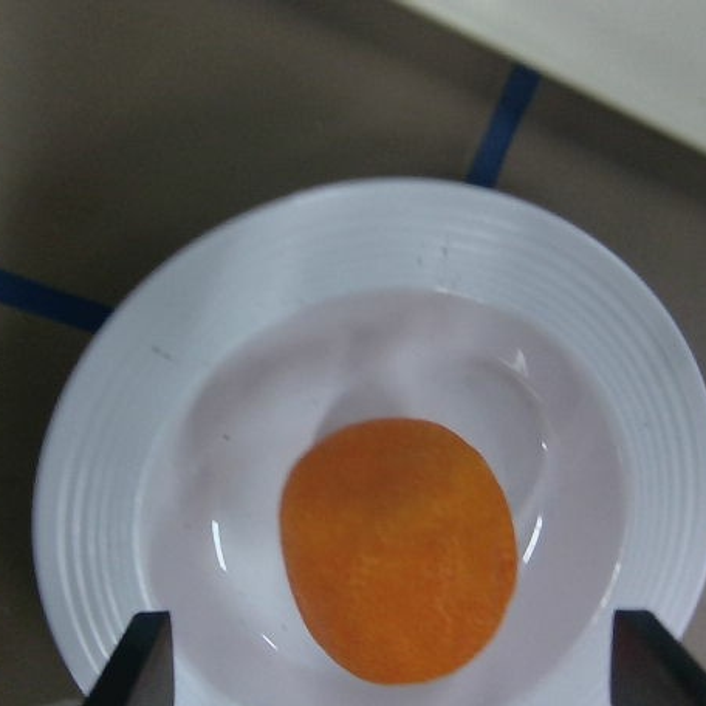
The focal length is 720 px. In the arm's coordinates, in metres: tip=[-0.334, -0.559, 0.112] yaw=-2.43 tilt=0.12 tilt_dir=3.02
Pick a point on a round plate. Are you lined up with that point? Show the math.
Round plate: pixel (446, 302)
Where the gripper would land: (342, 483)
Error right in the picture ≈ 0.031 m
Error up in the picture ≈ 0.065 m
Picture right, in the arm's axes = (cos(yaw), sin(yaw)) = (cos(-2.43), sin(-2.43)) = (-0.757, -0.653)
Picture up, in the arm's axes = (-sin(yaw), cos(yaw)) = (0.653, -0.757)
Move = error right × picture right + error up × picture up = 0.031 × (-0.757, -0.653) + 0.065 × (0.653, -0.757) = (0.019, -0.069) m
Target = tip + move = (-0.334, -0.559) + (0.019, -0.069) = (-0.315, -0.628) m
Distance to move = √(0.019² + (-0.069)²) = 0.072 m
Lined up (within 0.02 m)? 0.072 ≥ 0.02, so no
